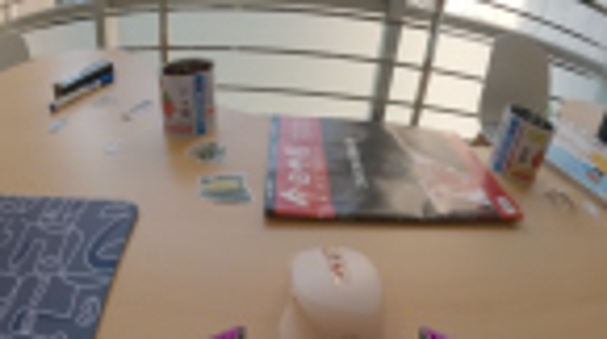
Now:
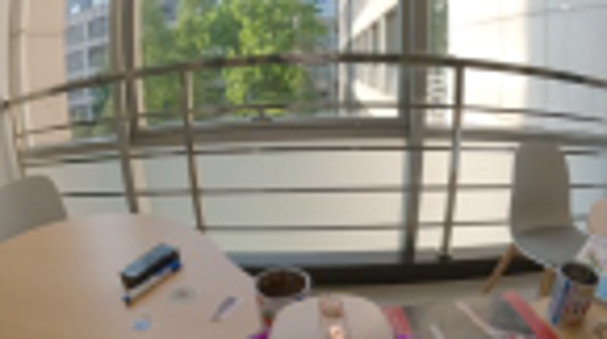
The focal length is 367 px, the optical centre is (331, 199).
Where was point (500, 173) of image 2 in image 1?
[477, 64]
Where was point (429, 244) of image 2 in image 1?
[397, 125]
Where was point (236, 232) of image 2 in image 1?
hidden
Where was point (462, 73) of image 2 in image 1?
out of view
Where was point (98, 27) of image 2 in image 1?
out of view
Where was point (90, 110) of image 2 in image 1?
out of view
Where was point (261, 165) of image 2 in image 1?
[233, 23]
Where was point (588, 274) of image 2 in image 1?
[542, 124]
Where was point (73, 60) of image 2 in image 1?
out of view
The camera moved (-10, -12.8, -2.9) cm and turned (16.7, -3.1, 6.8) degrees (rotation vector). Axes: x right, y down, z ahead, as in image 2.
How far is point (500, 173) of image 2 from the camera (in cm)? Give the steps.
In image 1: (477, 64)
Lens distortion: too large to triangulate
Depth ≈ 180.7 cm
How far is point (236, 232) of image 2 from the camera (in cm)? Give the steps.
In image 1: hidden, so can't triangulate
Depth ≈ 190.9 cm
